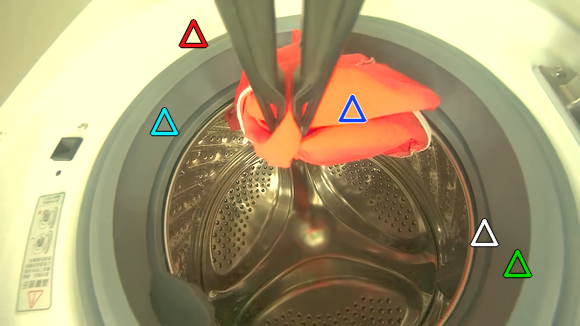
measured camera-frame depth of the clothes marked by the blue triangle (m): 0.117
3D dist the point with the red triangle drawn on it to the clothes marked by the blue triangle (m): 0.211
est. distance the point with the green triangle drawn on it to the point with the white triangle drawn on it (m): 0.045
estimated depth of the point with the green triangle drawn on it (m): 0.112
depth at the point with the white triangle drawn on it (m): 0.153
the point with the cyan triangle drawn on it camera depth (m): 0.199
